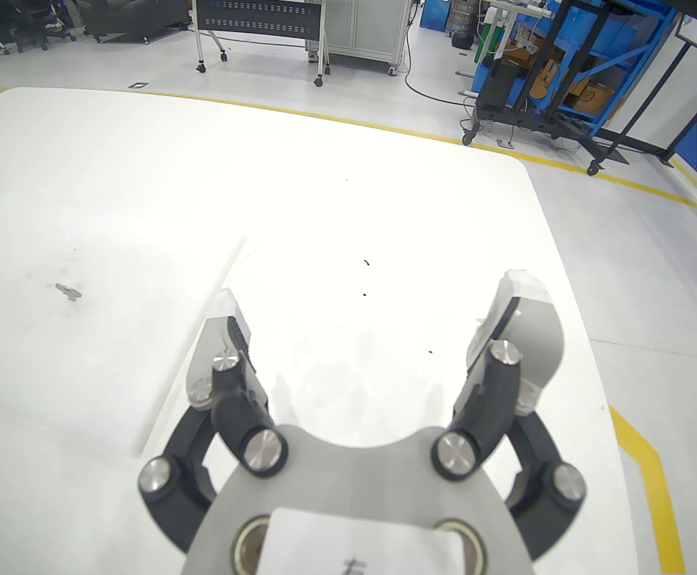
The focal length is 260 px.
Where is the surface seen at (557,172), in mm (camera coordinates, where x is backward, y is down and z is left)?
(-1711, -694, -1431)

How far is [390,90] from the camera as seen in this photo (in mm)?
2300

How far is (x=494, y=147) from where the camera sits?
1.79m

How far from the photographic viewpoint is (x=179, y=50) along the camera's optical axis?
265.6cm

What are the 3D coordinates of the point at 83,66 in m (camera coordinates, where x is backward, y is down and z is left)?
(-2.319, -2.139, 2.751)

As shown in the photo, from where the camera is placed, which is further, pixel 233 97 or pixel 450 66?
pixel 450 66

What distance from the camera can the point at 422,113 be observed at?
6.751 ft

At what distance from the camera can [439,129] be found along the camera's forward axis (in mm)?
1915

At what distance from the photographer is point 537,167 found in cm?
170.8

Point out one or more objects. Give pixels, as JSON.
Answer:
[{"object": "thin white mat", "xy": [108, 349]}, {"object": "small metal key", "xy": [70, 291]}]

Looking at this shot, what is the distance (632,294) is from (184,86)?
3.32 meters

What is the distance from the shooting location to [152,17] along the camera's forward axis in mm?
2789

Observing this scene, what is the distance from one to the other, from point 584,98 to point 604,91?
6.02 inches

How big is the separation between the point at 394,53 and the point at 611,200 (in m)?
2.26

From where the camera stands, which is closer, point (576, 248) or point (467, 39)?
point (576, 248)

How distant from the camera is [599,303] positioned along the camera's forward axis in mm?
1068

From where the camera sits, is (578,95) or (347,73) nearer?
(578,95)

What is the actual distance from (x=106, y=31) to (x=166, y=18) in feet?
2.47
